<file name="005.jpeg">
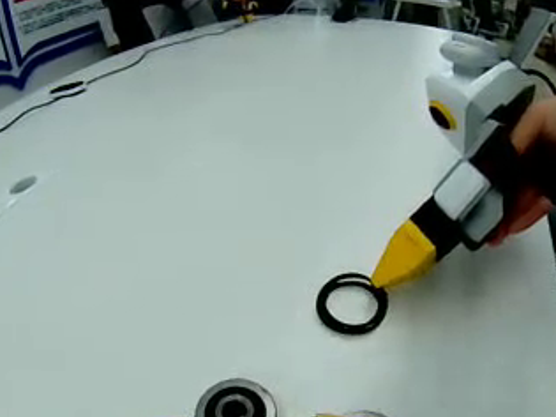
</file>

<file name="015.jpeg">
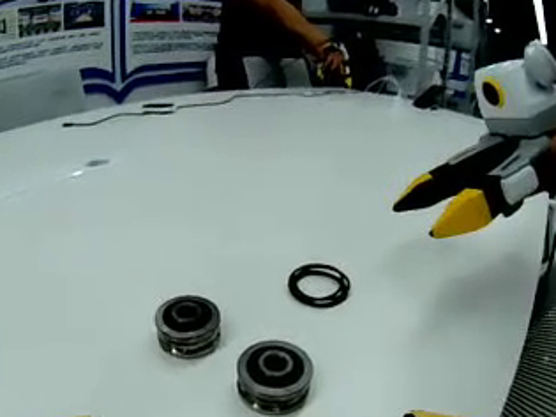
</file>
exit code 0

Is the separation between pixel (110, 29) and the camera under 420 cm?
Yep.
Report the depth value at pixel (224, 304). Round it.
Looking through the camera, pixel (224, 304) is about 27 cm away.
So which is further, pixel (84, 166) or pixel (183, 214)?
Comparing pixel (183, 214) and pixel (84, 166), the more distant object is pixel (84, 166).
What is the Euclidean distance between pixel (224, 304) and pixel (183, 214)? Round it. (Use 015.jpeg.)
Pixel (183, 214) lies at a distance from pixel (224, 304) of about 16 cm.
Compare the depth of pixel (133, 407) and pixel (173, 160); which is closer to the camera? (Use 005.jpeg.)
For pixel (133, 407) versus pixel (173, 160), closer to the camera is pixel (133, 407).
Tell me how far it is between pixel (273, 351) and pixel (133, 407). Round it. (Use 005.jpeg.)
Taking depth into account, pixel (273, 351) and pixel (133, 407) are 9 cm apart.
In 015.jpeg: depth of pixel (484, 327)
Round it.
From the look of it, pixel (484, 327) is 25 cm from the camera.
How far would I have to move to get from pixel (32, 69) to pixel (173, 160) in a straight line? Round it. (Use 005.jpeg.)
The vector from pixel (32, 69) to pixel (173, 160) has a length of 215 cm.
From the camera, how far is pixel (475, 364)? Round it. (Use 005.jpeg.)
Along the camera's viewing axis, pixel (475, 364) is 20 cm out.
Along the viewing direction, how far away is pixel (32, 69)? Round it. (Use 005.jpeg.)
Relative to the camera, pixel (32, 69) sits at a depth of 185 cm.
